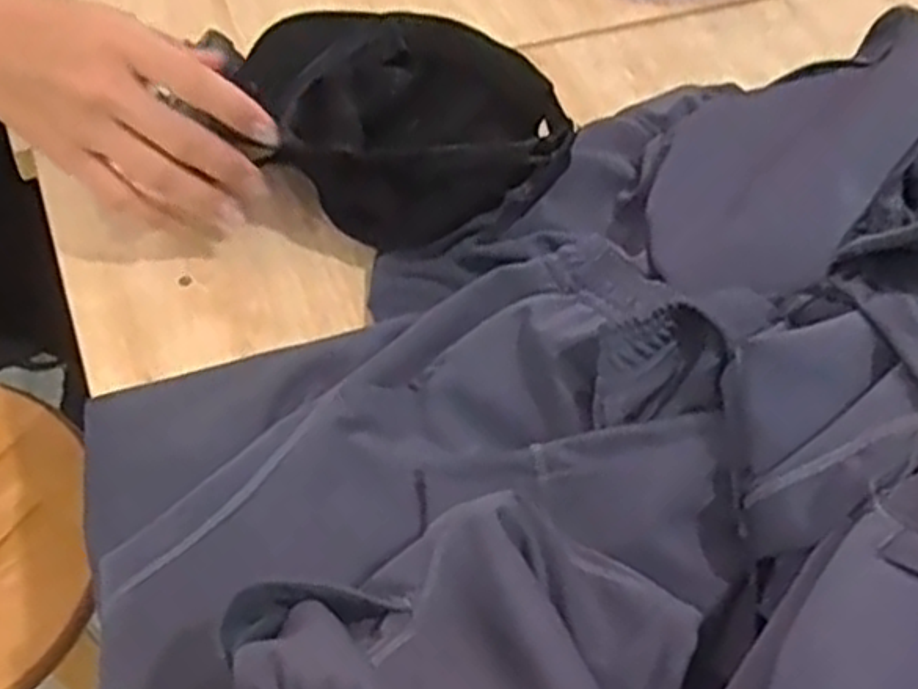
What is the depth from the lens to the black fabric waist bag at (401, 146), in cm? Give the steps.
Opposite edges: (290, 15), (478, 218)
Physical size across the line of sight ≈ 18.1 cm
Size in pixels = sqrt((478 - 290)^2 + (218 - 15)^2) = 277 px
Focal length ≈ 1000 px
Depth = focal length * physical size / size in pixels = 1000 * 18.1 / 277 = 65.3 cm
